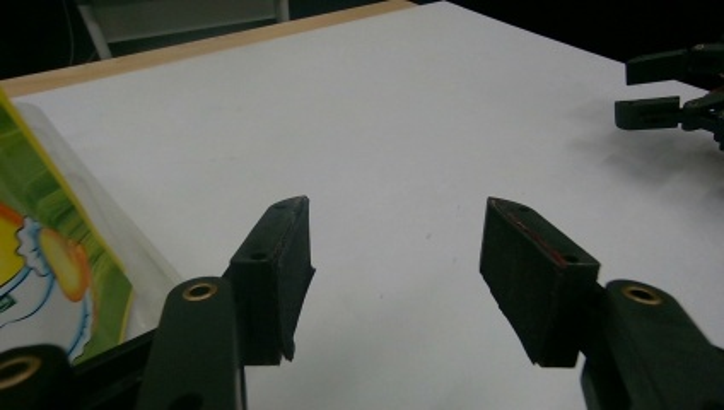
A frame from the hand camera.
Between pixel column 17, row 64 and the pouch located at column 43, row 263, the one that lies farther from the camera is pixel column 17, row 64.
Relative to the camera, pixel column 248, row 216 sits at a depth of 23 centimeters.
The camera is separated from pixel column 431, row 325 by 19 centimeters.
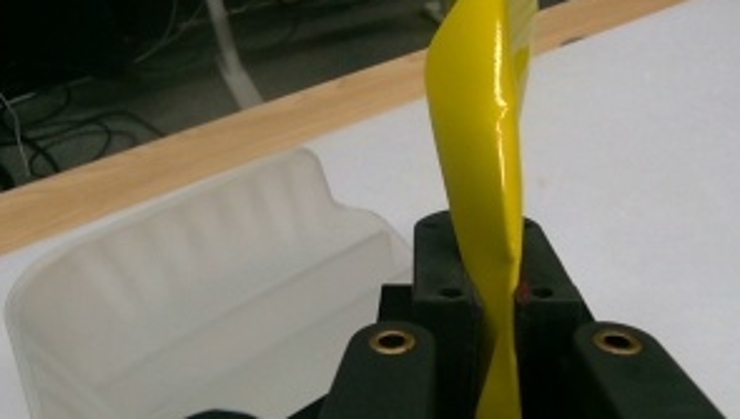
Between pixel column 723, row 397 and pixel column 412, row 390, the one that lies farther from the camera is pixel column 723, row 397.
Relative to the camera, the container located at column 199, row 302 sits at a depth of 26 centimeters.
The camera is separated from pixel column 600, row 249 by 30 centimeters.
